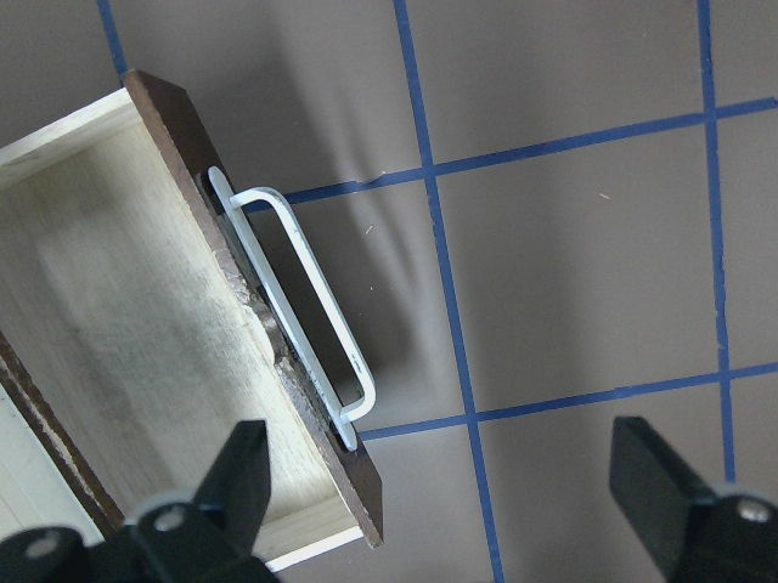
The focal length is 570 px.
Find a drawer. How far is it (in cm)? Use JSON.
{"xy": [141, 339], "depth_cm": 39.6}
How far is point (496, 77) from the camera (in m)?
0.468
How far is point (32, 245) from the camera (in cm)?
38.1
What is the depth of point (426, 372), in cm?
53.3
